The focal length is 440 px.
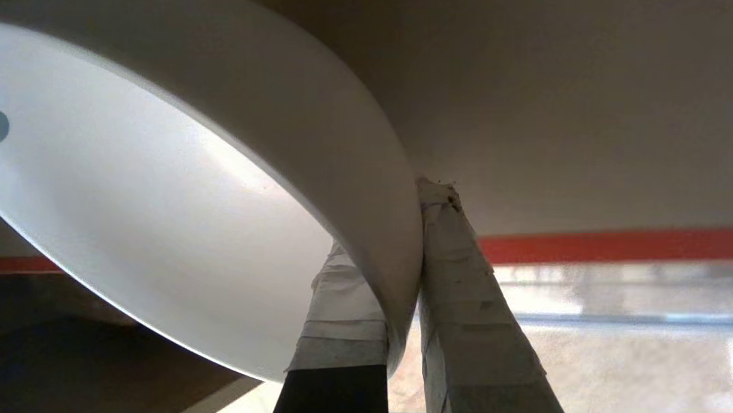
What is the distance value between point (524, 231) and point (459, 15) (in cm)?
8.0

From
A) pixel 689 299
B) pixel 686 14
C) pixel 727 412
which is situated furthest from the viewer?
pixel 727 412

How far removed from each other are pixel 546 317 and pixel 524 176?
219 millimetres

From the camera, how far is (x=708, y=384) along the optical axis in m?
0.520

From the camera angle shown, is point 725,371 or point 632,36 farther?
point 725,371

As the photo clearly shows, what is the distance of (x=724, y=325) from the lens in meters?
0.269

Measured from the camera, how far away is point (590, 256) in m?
0.141

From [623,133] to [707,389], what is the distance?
1.852 ft

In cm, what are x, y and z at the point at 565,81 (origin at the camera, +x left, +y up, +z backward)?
(-6.4, 4.0, -14.2)

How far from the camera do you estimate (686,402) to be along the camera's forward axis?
1.741 feet

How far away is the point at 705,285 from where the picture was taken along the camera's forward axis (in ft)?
0.903

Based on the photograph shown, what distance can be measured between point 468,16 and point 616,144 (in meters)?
0.067

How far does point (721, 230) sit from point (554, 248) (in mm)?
45

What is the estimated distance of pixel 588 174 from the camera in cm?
14.0

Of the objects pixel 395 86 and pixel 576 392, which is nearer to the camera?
pixel 395 86

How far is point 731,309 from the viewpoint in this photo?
0.267m

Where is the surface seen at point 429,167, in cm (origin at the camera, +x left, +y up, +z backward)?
(-2.3, 1.4, -16.5)

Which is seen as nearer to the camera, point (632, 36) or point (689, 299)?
point (632, 36)

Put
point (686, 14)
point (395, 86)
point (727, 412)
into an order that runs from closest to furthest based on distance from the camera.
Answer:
1. point (686, 14)
2. point (395, 86)
3. point (727, 412)

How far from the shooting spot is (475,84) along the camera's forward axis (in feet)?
0.510

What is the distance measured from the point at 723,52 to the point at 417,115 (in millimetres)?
93

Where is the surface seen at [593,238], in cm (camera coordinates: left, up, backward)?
(-7.3, -1.0, -14.0)

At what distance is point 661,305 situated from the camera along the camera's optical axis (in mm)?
288
